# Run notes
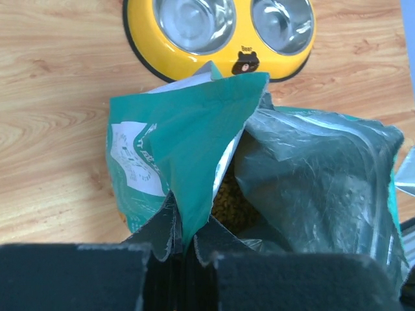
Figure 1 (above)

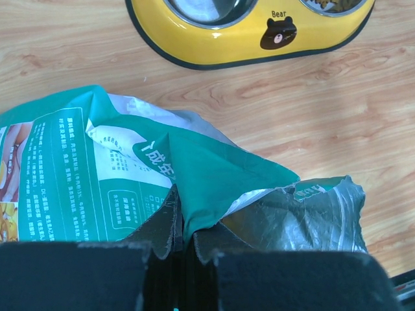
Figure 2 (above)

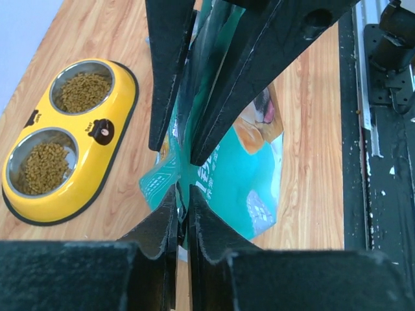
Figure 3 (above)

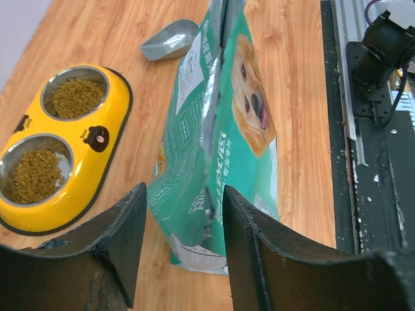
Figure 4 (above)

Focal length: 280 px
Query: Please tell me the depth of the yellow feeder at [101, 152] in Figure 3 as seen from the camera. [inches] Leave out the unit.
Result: 19.7
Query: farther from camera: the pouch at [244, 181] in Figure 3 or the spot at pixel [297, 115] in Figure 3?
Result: spot at pixel [297, 115] in Figure 3
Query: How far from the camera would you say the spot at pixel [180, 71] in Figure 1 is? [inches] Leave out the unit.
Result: 17.7
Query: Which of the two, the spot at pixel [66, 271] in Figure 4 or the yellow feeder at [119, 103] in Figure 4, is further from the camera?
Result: yellow feeder at [119, 103] in Figure 4
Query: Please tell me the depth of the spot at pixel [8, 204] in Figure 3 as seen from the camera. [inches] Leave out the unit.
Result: 19.2
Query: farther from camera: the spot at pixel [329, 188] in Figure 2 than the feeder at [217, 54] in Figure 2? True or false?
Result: false
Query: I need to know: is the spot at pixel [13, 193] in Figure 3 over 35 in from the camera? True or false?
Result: false
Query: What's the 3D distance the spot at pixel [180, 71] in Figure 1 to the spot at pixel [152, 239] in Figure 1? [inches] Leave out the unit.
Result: 16.0
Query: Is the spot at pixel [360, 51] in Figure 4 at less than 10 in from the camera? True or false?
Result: false
